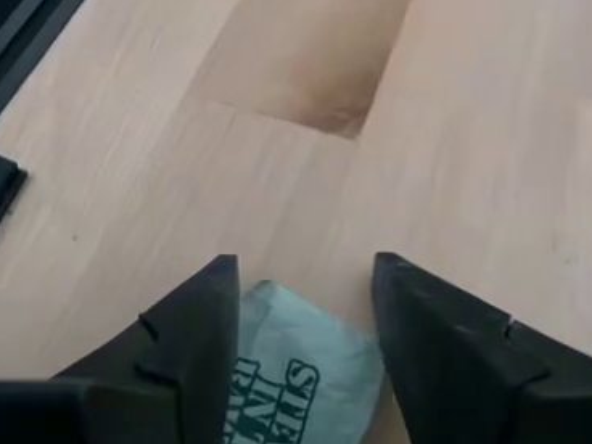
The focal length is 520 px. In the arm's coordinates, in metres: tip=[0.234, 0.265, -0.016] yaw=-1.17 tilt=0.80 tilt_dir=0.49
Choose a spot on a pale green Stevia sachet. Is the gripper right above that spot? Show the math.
Pale green Stevia sachet: pixel (291, 377)
Going straight down, the gripper lands at: (303, 273)
Gap right in the image ≈ -0.003 m
Gap up in the image ≈ -0.022 m
Image right, in the arm's axes = (cos(yaw), sin(yaw)) = (cos(-1.17), sin(-1.17)) = (0.390, -0.921)
Image up, in the arm's axes = (-sin(yaw), cos(yaw)) = (0.921, 0.390)
Move = gap right × image right + gap up × image up = -0.003 × (0.390, -0.921) + (-0.022) × (0.921, 0.390) = (-0.021, -0.006) m
Target = tip + move = (0.234, 0.265) + (-0.021, -0.006) = (0.213, 0.259) m
Distance to move = √((-0.021)² + (-0.006)²) = 0.022 m
Lined up (within 0.02 m)? 0.022 ≥ 0.02, so no
